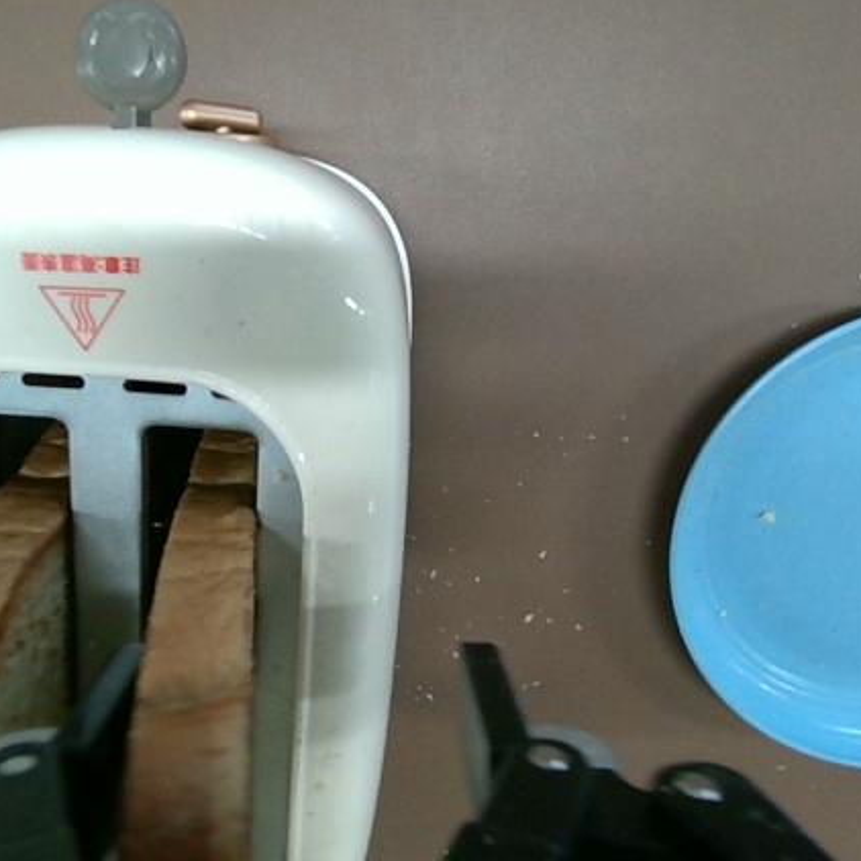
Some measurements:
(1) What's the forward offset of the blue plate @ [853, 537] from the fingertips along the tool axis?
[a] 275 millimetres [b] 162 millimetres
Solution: [b] 162 millimetres
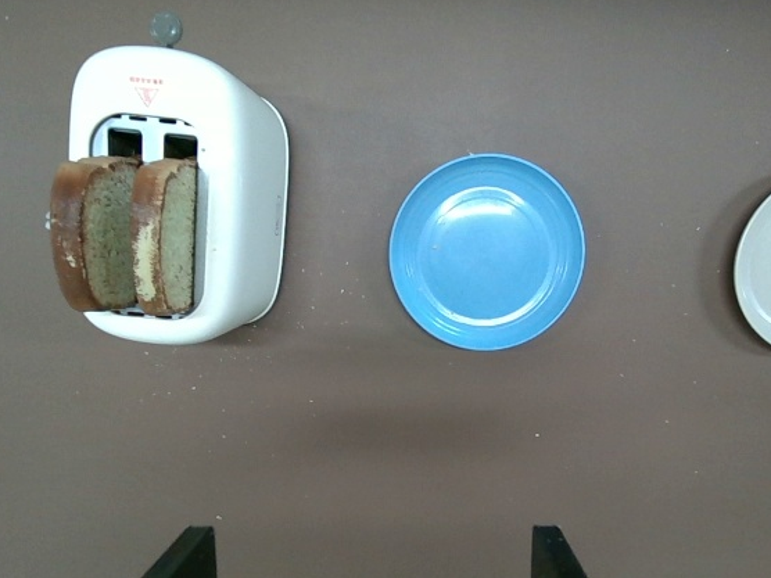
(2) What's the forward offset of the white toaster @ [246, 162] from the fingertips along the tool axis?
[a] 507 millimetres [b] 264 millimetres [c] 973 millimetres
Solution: [b] 264 millimetres
